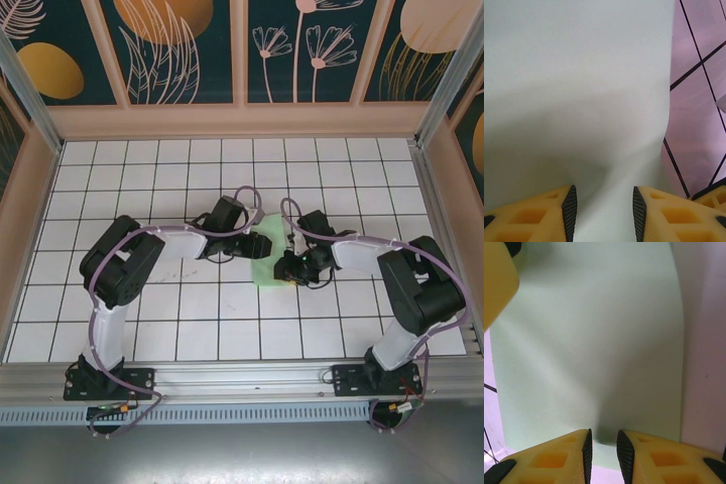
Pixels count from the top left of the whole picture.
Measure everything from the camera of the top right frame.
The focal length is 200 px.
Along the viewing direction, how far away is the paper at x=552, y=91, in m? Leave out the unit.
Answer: 0.099
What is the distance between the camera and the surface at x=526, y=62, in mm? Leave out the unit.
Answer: 92
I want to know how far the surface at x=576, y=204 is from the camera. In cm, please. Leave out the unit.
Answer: 9.8
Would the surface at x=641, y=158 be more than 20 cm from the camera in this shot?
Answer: No.
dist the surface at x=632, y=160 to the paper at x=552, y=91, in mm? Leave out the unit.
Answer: 65
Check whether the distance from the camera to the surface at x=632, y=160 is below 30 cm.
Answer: Yes.
